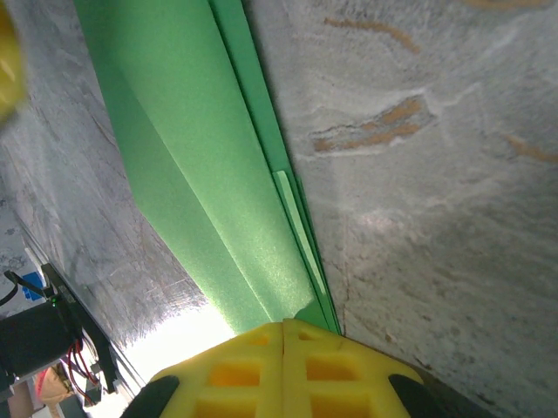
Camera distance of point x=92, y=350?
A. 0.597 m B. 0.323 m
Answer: B
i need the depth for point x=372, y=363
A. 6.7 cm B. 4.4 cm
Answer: A
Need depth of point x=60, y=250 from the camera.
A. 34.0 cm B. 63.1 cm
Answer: A
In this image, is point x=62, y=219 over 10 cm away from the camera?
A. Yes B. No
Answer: A
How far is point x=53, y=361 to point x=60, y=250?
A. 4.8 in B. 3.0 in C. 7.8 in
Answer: A
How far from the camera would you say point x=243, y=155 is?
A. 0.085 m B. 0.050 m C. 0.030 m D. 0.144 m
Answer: A
